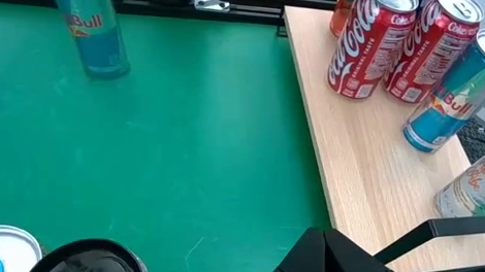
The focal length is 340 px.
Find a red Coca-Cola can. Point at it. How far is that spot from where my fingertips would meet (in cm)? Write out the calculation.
Where the fingertips would meet: at (323, 241), depth: about 10.9 cm
Red Coca-Cola can: at (382, 17), depth: about 32.7 cm
Forward = object depth - fingertip depth = 32.7 - 10.9 = 21.8 cm
Right of the fingertips: about 7.9 cm
Down from the fingertips: about -18.4 cm
Distance = sqrt(forward^2 + right^2 + down^2) = sqrt(21.8^2 + 7.9^2 + (-18.4)^2) = 29.6 cm
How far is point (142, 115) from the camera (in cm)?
40.1
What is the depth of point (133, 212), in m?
0.34
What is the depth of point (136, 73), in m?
0.43
